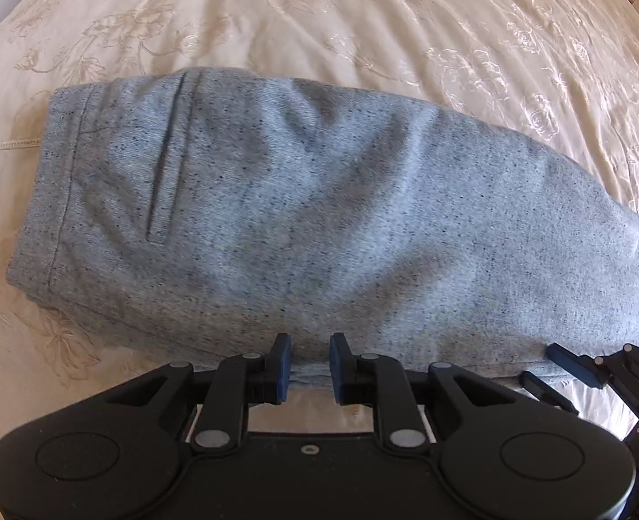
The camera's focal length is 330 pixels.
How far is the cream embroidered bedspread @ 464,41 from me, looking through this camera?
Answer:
Approximately 0.248 m
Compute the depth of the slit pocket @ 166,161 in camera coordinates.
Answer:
Approximately 0.176 m
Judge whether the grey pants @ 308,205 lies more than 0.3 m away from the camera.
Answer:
No
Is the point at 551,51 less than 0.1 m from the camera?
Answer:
No
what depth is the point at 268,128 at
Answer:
Approximately 0.178 m
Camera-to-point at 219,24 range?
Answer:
Approximately 0.214 m
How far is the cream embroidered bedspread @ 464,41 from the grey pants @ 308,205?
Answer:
Approximately 0.245 m
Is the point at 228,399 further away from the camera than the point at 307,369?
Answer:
No
